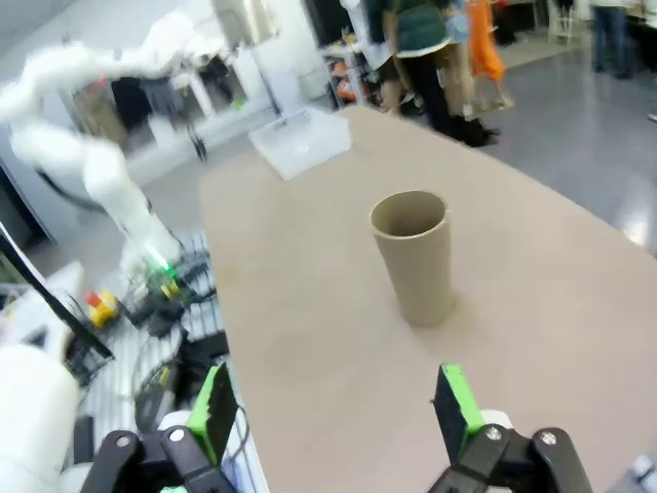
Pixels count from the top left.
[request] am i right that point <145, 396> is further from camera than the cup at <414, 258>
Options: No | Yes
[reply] Yes
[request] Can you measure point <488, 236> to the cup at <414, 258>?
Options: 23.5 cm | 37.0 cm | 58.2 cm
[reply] 23.5 cm
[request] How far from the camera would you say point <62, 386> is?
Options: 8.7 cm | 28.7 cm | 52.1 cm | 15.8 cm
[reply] 28.7 cm
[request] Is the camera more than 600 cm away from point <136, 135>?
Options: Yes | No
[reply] No
